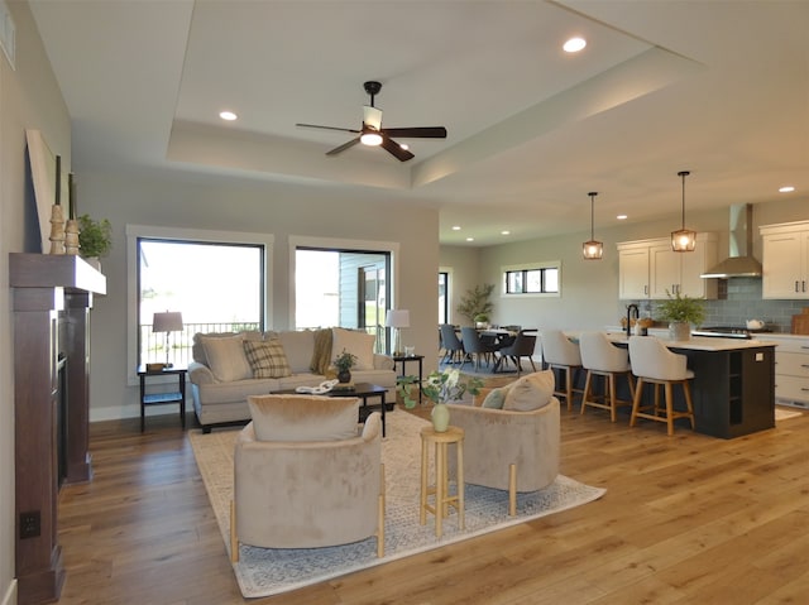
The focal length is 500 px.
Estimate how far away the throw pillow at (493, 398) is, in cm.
343.9
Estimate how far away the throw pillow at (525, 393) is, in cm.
326.8
